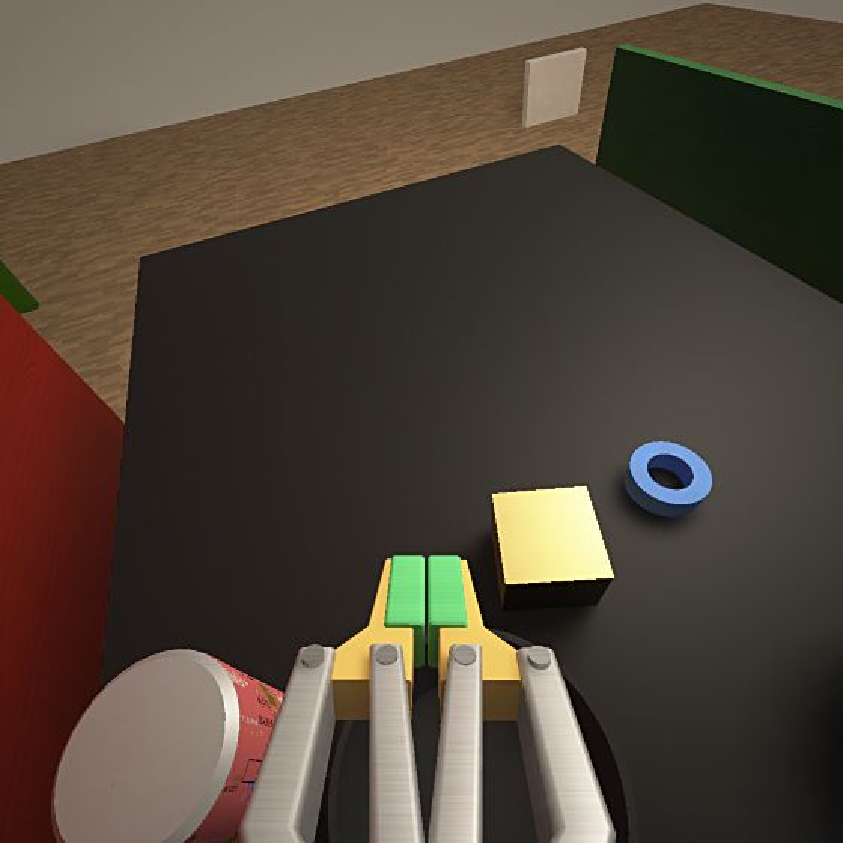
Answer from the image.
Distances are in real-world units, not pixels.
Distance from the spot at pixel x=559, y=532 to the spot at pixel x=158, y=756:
22.5 centimetres
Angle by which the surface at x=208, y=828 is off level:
90 deg
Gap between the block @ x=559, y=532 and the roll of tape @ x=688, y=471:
5.0 centimetres
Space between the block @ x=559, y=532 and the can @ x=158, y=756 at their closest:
13.8 centimetres
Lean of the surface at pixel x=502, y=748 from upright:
90 deg
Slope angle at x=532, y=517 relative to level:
0 deg
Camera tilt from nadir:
40 deg
